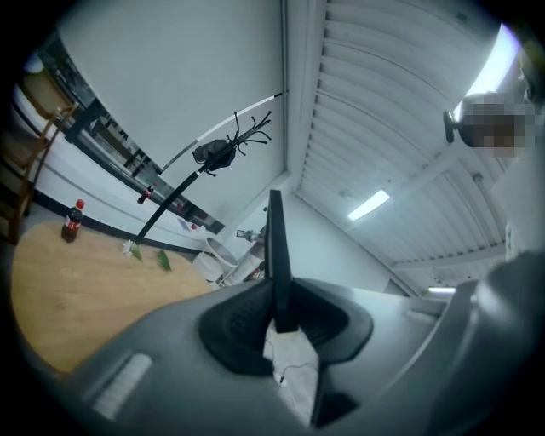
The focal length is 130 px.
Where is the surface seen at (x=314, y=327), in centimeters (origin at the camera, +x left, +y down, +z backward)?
(-2.5, 8.0, -7.3)

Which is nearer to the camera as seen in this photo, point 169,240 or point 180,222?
point 169,240

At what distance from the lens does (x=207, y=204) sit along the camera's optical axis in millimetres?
1692

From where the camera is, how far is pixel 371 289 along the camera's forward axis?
2.763 m

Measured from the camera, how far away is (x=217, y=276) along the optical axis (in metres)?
1.556

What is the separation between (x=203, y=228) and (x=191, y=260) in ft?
1.647

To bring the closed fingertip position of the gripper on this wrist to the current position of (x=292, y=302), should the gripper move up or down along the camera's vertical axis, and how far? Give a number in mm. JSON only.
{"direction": "down", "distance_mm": 20}

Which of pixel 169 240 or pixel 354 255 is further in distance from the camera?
pixel 354 255

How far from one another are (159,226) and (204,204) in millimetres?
698

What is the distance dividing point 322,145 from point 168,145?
221.2 centimetres

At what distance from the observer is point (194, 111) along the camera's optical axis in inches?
32.30

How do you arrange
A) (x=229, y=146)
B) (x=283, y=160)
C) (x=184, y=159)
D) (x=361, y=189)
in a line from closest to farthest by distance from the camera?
(x=229, y=146) < (x=184, y=159) < (x=361, y=189) < (x=283, y=160)

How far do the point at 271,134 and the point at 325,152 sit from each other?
102.1cm

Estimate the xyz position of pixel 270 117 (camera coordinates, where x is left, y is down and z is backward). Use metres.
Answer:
(0.121, -1.371, -1.516)

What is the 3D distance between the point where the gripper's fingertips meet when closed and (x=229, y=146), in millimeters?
1028

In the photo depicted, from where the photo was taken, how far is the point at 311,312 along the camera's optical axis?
7.8 centimetres

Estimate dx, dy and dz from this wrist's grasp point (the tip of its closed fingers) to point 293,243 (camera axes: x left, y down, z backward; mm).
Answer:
(-368, 690, -3170)

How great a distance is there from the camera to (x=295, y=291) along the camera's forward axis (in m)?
0.094

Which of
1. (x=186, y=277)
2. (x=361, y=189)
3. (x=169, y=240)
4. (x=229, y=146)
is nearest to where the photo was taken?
(x=186, y=277)

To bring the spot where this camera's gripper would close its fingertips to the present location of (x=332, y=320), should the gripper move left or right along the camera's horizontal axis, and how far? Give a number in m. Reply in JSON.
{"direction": "right", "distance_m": 0.025}

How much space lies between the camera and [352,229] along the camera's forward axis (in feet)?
10.506

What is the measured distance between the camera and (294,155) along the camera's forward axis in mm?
2354

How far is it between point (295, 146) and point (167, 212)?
7.322 feet

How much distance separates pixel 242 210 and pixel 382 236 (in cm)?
327.7

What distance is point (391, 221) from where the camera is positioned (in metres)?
2.076

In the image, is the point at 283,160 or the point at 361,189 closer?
the point at 361,189

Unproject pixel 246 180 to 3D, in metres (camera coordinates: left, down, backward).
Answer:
(0.543, -0.597, -2.060)
